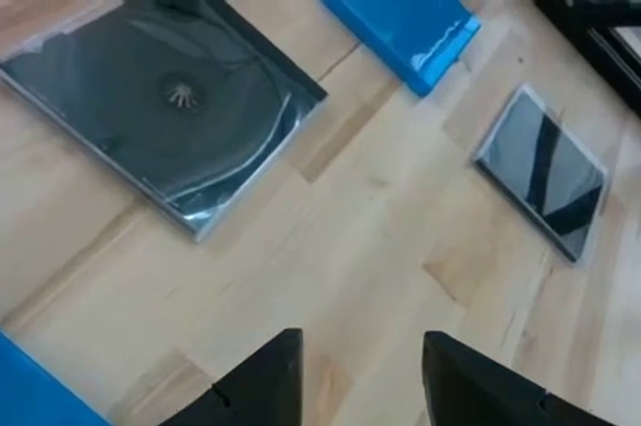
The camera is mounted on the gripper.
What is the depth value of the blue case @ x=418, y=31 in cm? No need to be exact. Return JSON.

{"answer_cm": 39}

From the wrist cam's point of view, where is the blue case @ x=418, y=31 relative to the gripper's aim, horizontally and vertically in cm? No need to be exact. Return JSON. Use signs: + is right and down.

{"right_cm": 7, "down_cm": -11}

